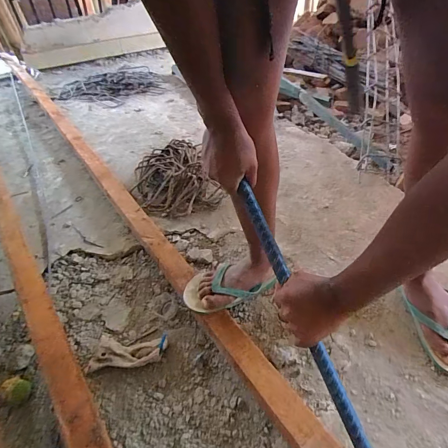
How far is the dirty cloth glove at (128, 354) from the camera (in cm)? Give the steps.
Edges: (93, 353), (167, 346)
Actual size ≈ 16.7 cm
Size in the image = √((167 − 93)² + (353 − 346)²) = 74 px
Focal length ≈ 320 px
Distance = focal length × actual size ÷ size in the image = 320 × 16.7 ÷ 74 = 72.2 cm
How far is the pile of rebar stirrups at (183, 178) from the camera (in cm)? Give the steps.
Edges: (130, 191), (223, 191)
Actual size ≈ 32.9 cm
Size in the image = 223 − 130 = 93 px
Distance = focal length × actual size ÷ size in the image = 320 × 32.9 ÷ 93 = 113.2 cm
